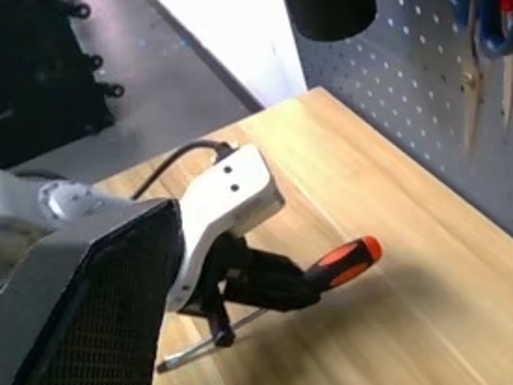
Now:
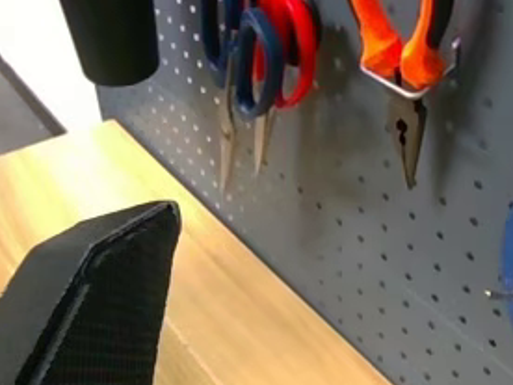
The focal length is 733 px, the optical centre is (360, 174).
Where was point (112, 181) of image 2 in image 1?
[322, 148]
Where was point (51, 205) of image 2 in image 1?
hidden
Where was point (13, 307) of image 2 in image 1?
on the gripper
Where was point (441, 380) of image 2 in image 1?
out of view
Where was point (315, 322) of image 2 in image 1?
out of view
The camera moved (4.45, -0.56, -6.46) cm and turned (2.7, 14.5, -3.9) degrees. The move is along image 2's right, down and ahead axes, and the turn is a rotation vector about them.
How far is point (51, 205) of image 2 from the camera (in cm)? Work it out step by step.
In image 1: hidden, so can't triangulate
Depth ≈ 71.3 cm
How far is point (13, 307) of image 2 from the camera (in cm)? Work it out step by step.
In image 1: it moves with the camera, so can't triangulate
Depth ≈ 7.0 cm
